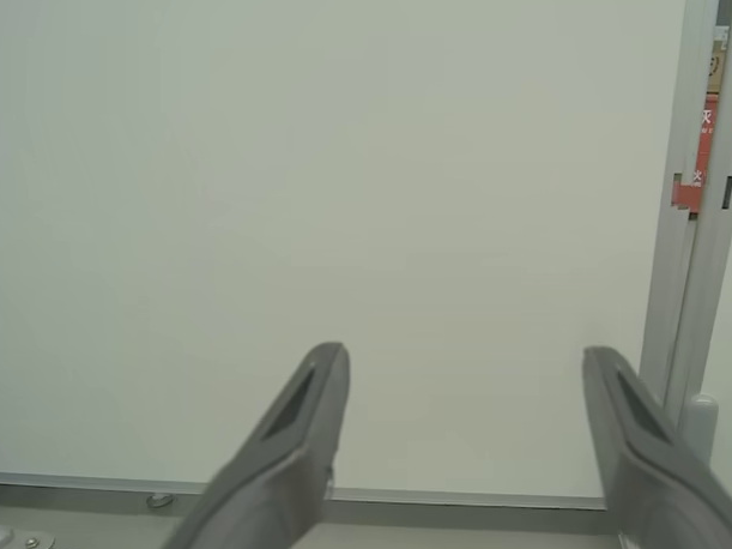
less depth (the point at (600,144) vs the point at (150,133)):
point at (600,144)
depth at the point at (473,543) (cm):
76.1
which farther the point at (375,363) vs the point at (424,38):
point at (375,363)
the point at (539,151) distance to camera (cm):
60.3
the point at (500,164) observed depth (cm):
61.5
3D distance between the point at (424,38) and the point at (150,133) (cm):
31.2
